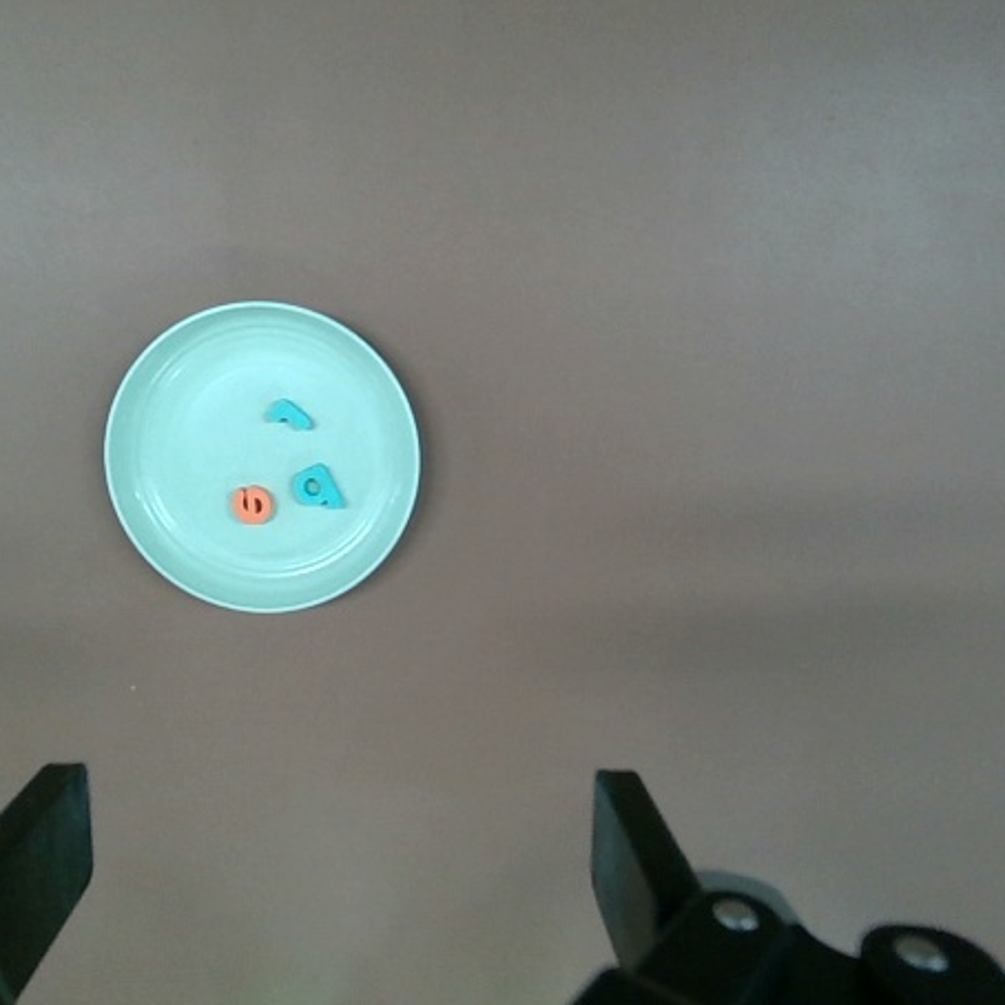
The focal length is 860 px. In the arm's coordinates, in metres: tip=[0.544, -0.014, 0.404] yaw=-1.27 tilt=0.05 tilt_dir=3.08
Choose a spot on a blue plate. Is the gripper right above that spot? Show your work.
Blue plate: pixel (191, 439)
Where the gripper would land: (393, 473)
Gap right in the image: about -0.132 m
Gap up in the image: about 0.022 m
Image right, in the arm's axes = (cos(yaw), sin(yaw)) = (cos(-1.27), sin(-1.27)) = (0.296, -0.955)
Image up, in the arm's axes = (-sin(yaw), cos(yaw)) = (0.955, 0.296)
Move = gap right * image right + gap up * image up = -0.132 * (0.296, -0.955) + 0.022 * (0.955, 0.296) = (-0.018, 0.133) m
New position = tip + move = (0.544, -0.014) + (-0.018, 0.133) = (0.526, 0.119) m
Distance to move = sqrt((-0.018)^2 + 0.133^2) = 0.134 m
Lined up (within 0.02 m)? 0.134 >= 0.02, so no
